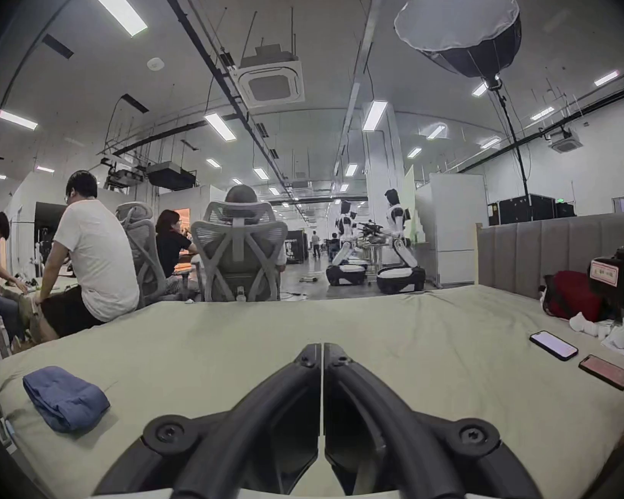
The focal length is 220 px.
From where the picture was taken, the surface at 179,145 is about 20 feet away.
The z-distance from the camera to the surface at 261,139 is 19 feet.
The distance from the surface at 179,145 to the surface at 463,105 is 30 feet.
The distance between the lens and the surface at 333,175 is 26 feet.
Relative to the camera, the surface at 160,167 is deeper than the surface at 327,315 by 14 feet.
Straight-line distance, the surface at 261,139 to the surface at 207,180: 9 feet.
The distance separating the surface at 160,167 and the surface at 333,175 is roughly 20 feet.
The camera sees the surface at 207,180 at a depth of 23 feet.
